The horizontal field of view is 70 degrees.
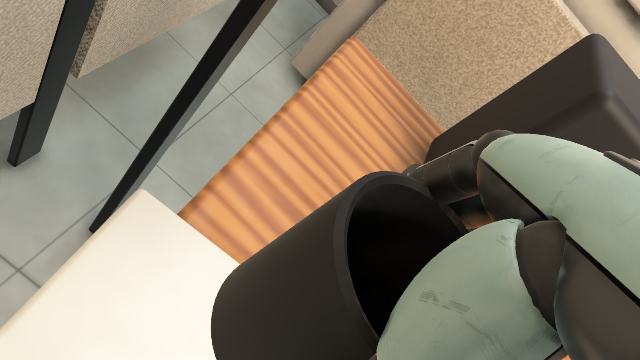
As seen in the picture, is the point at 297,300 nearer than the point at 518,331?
No

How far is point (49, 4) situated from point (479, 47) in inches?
41.99

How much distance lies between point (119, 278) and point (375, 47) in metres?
1.266

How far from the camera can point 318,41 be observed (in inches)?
61.41

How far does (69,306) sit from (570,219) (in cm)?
25.4

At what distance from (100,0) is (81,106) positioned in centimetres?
47.0

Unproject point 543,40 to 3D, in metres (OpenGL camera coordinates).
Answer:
(0.596, 0.372, -1.214)

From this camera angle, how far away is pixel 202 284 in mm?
297

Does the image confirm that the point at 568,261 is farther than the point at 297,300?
No

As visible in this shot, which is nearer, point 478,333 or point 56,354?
point 478,333

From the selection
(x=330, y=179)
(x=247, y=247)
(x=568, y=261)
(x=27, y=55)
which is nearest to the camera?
(x=568, y=261)

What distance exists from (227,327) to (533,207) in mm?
100

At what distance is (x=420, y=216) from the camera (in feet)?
0.472

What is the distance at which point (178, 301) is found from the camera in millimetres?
282

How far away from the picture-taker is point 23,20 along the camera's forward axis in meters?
0.600

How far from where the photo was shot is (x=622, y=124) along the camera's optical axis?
35.1 cm

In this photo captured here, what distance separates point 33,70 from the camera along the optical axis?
0.722 meters

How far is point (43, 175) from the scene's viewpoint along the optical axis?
1.006 meters

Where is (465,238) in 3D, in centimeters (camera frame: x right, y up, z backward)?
(2.6, -1.0, -8.1)

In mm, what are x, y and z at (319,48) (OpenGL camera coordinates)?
(-2, 455, -1574)

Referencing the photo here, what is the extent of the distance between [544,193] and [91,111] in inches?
49.01

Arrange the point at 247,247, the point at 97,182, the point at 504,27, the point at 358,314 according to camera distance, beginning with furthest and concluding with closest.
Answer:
the point at 504,27
the point at 97,182
the point at 247,247
the point at 358,314

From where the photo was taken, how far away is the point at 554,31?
119.2 cm
